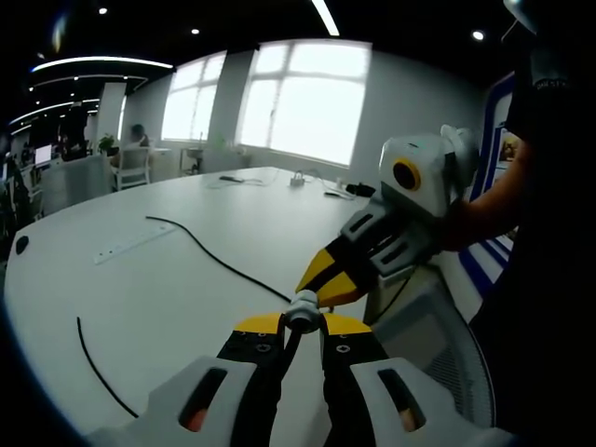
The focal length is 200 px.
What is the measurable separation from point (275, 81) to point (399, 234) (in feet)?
10.41

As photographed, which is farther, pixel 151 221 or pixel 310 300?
pixel 151 221

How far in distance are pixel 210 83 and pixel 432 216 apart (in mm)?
4254

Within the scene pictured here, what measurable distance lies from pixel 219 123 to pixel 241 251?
3.27 m

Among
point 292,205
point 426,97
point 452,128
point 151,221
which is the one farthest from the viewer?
point 426,97

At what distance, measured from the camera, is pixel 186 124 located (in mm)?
3232

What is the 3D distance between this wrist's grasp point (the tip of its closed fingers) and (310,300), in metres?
0.01

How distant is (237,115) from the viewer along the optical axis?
8.934ft

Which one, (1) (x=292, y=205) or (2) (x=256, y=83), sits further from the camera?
(2) (x=256, y=83)

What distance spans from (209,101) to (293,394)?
4121mm

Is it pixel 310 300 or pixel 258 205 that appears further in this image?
pixel 258 205

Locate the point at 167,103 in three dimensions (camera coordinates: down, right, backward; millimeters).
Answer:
(-3034, -3349, -3343)

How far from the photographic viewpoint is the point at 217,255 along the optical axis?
467 millimetres

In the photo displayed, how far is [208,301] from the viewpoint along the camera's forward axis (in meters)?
0.33

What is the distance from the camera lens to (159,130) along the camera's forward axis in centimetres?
354.3

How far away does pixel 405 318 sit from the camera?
10.33 inches

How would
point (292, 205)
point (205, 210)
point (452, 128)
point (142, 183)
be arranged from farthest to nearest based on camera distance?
1. point (142, 183)
2. point (292, 205)
3. point (205, 210)
4. point (452, 128)

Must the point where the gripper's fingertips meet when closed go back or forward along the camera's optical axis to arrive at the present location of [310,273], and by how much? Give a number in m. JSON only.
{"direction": "forward", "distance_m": 0.059}

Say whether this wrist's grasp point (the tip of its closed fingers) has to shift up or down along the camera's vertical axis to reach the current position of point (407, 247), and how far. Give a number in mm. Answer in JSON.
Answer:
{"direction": "up", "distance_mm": 40}

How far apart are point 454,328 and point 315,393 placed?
0.21 m

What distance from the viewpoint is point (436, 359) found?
0.17m

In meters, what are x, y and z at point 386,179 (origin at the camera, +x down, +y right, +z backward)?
(-0.042, 0.077, -0.165)

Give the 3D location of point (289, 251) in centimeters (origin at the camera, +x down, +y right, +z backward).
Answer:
(7.5, -3.6, -56.0)

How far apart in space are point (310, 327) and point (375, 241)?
110mm

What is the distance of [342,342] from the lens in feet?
0.25

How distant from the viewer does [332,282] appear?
0.16m

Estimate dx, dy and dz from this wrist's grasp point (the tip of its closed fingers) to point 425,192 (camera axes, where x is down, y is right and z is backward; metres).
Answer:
(-0.084, 0.091, -0.012)
